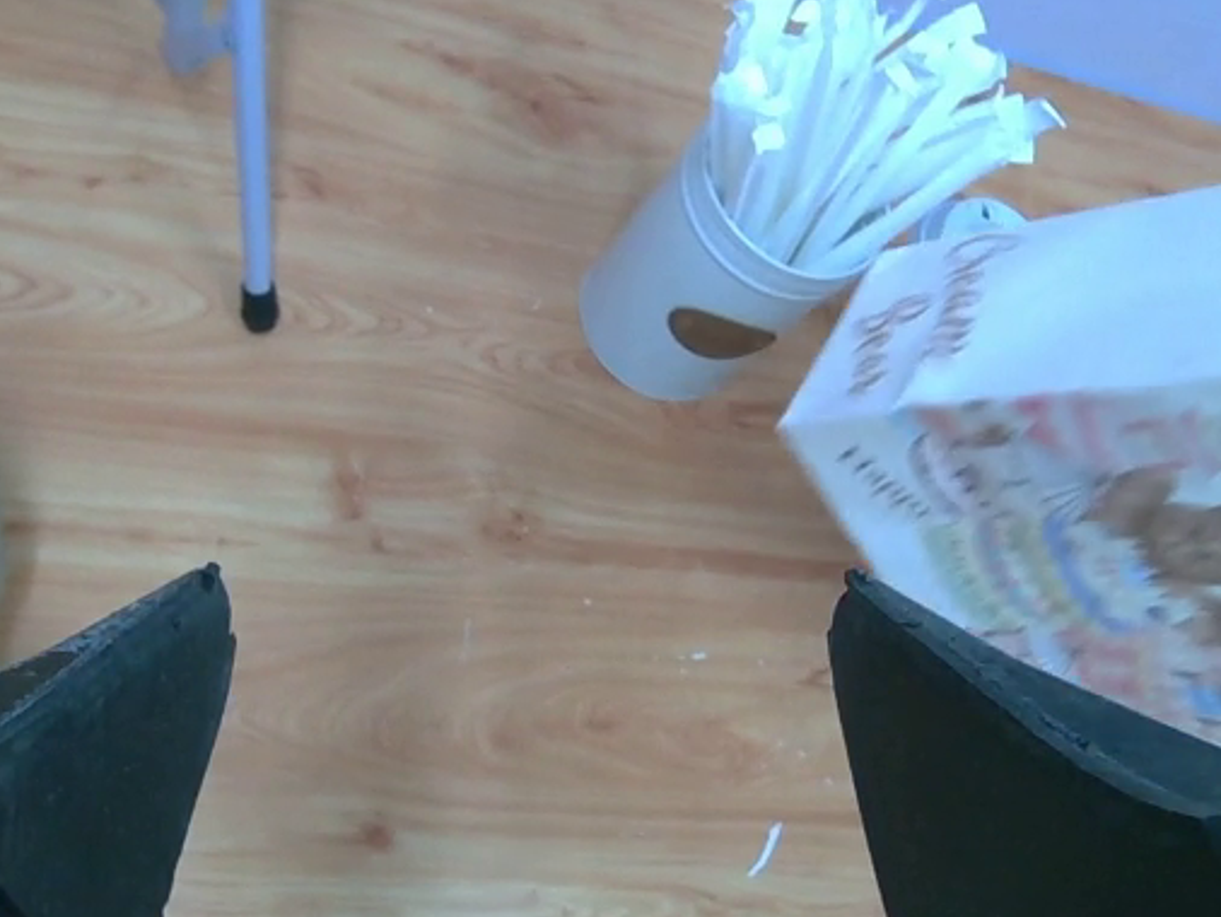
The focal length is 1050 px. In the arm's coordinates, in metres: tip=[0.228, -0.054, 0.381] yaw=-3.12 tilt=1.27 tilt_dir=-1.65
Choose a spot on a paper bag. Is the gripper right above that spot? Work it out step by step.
Paper bag: at (1164, 421)
Spot straight below the gripper: (276, 784)
Offset right in the picture ≈ 0.219 m
Offset up in the picture ≈ 0.088 m
Picture right, in the arm's axes = (cos(yaw), sin(yaw)) = (cos(-3.12), sin(-3.12)) = (-1.000, -0.022)
Picture up, in the arm's axes = (-sin(yaw), cos(yaw)) = (0.022, -1.000)
Move = offset right × picture right + offset up × picture up = 0.219 × (-1.000, -0.022) + 0.088 × (0.022, -1.000) = (-0.217, -0.093) m
Target = tip + move = (0.228, -0.054) + (-0.217, -0.093) = (0.011, -0.147) m
Distance to move = √((-0.217)² + (-0.093)²) = 0.236 m
Lined up (within 0.02 m)? 0.236 ≥ 0.02, so no
